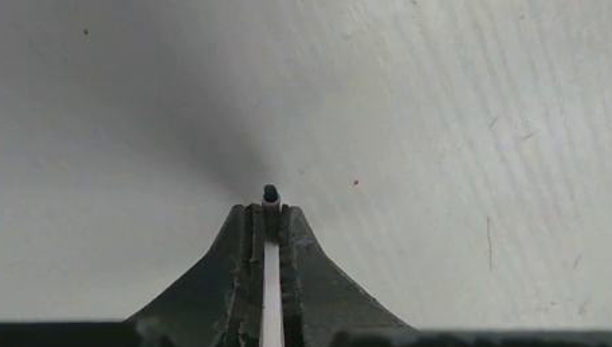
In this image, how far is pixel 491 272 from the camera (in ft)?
0.623

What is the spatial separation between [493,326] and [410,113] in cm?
10.0

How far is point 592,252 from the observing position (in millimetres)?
187

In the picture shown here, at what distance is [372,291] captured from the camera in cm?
19.2

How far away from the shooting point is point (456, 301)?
0.199m

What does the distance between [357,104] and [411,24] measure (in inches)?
0.94

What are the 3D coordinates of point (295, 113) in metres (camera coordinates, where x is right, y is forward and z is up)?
(-0.003, 0.145, 0.015)

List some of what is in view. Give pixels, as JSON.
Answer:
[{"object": "thin white pen", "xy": [270, 344]}]

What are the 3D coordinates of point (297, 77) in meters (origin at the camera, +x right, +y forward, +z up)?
(-0.002, 0.138, 0.023)

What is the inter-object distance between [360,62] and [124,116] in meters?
0.059

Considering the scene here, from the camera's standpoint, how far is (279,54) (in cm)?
13.3

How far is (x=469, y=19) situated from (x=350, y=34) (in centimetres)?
2.7

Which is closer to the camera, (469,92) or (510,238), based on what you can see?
(469,92)

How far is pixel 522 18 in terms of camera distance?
5.18 inches

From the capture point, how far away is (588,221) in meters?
0.177

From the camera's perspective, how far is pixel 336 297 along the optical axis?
0.283 feet

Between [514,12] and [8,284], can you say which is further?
[8,284]

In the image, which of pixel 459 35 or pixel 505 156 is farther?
pixel 505 156
